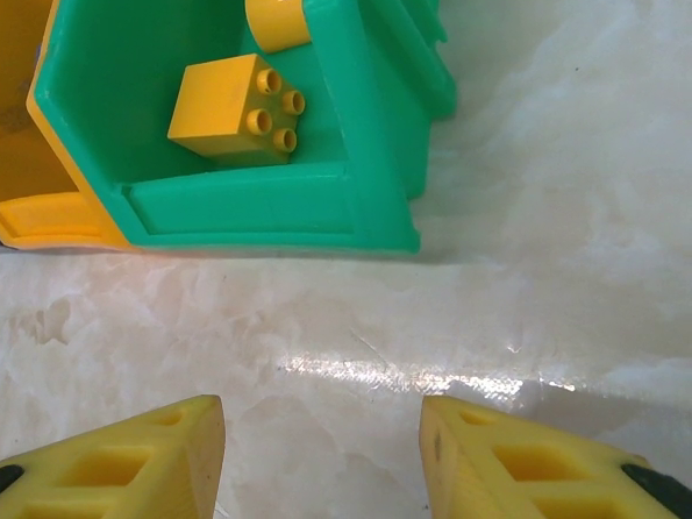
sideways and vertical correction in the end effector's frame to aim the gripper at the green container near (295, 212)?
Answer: left: 7 millimetres; up: 23 millimetres
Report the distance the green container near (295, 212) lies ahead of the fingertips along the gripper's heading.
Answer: 57 millimetres
